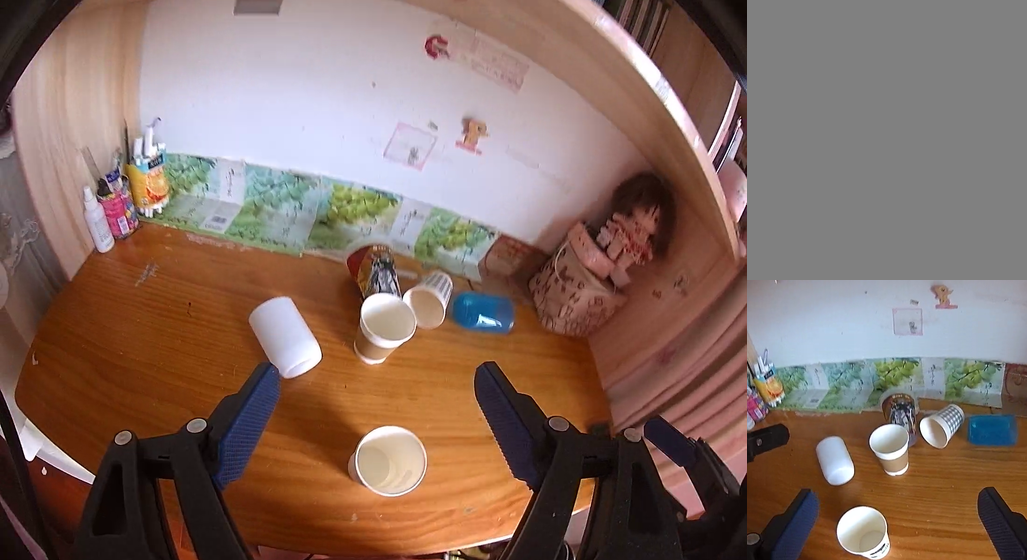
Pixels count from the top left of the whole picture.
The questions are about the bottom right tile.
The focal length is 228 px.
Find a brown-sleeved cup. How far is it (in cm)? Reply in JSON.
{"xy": [891, 449], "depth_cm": 42.4}
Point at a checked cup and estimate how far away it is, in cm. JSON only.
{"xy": [942, 425], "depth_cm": 43.8}
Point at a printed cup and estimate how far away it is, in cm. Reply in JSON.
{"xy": [901, 409], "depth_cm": 48.1}
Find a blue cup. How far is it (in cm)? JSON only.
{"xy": [992, 430], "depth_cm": 43.2}
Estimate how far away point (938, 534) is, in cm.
35.0
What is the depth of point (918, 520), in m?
0.373
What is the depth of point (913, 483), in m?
0.429
